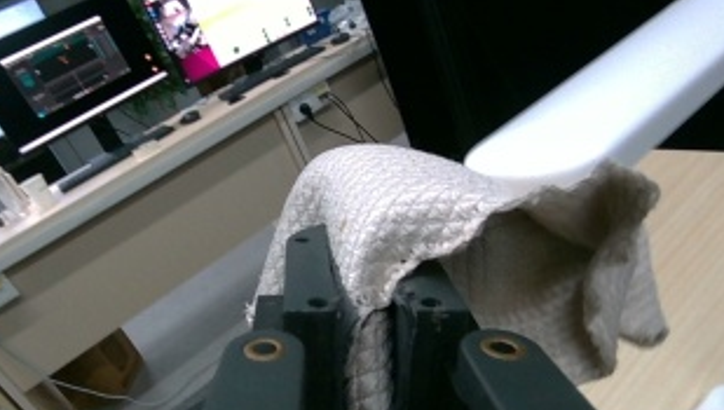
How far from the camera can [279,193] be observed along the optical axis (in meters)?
1.84

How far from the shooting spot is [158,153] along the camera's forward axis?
1.55 meters

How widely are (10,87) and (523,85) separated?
1.65m

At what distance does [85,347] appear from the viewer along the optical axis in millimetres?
1494

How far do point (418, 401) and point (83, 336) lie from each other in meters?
1.69

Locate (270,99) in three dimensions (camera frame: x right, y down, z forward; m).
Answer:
(-0.312, -0.354, 1.715)

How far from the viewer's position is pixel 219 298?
220.1 cm

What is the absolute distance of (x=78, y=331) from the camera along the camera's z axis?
57.91 inches

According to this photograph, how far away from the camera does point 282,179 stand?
1837 mm

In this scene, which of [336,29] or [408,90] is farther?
[336,29]

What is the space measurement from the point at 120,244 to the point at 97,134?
604 millimetres

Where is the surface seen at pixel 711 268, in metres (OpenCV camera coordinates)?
(0.320, 0.059, 0.498)

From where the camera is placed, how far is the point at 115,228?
1488mm

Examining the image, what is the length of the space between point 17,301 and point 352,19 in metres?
1.59

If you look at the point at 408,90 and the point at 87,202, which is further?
the point at 408,90

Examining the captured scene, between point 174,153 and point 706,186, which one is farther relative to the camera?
point 174,153

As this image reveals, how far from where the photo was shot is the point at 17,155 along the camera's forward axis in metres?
1.67

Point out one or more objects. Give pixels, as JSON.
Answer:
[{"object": "cloth", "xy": [472, 244]}]
